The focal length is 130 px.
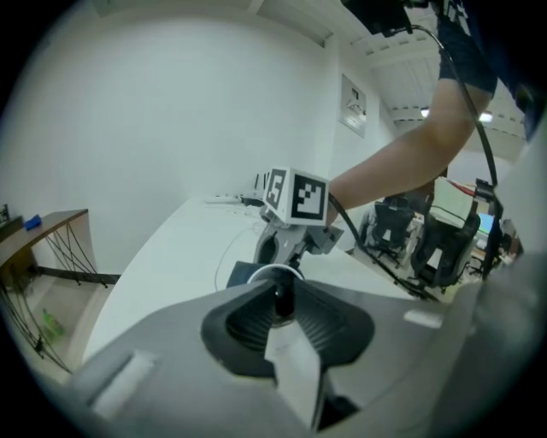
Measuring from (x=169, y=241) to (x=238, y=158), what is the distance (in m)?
0.787

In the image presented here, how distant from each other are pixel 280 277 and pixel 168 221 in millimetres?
573

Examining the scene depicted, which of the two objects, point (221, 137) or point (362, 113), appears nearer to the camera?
point (221, 137)

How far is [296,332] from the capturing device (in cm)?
14.6

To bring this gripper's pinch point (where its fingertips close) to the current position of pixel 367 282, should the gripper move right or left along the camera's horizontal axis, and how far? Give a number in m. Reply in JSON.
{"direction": "right", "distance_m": 0.203}

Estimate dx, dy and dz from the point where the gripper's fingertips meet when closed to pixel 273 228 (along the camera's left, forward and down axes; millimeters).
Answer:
(15, 82, -37)

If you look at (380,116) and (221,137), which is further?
(380,116)

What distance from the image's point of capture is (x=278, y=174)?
0.484ft

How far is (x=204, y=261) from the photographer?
27.9 cm

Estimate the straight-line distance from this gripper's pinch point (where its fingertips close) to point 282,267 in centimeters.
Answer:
2.5

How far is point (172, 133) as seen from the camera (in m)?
0.629

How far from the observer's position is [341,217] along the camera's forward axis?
4.263ft

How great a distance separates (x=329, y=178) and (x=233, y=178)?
2.652 feet

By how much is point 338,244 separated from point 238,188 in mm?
1280

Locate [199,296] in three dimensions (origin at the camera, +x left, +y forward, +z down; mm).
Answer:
(139, 186, 140)

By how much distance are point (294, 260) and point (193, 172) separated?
0.962 metres

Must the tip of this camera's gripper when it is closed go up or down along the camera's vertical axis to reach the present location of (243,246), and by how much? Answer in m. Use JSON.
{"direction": "down", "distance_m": 0.033}

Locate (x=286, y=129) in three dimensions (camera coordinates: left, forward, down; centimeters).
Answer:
(-7.5, 97.9, -75.9)

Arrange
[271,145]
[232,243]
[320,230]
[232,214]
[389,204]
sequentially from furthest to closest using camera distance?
1. [389,204]
2. [271,145]
3. [232,214]
4. [232,243]
5. [320,230]

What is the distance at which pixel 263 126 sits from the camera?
0.894 meters

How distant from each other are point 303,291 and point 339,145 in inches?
49.85

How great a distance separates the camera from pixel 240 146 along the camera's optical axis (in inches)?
34.75

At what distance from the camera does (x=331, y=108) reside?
89.4 cm

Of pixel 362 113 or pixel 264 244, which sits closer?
pixel 264 244

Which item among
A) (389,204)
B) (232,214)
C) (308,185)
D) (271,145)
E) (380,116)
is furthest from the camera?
(380,116)

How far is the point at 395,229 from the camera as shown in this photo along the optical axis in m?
1.265

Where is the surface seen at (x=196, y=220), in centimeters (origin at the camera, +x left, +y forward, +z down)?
(35.2, 49.9, 1.1)
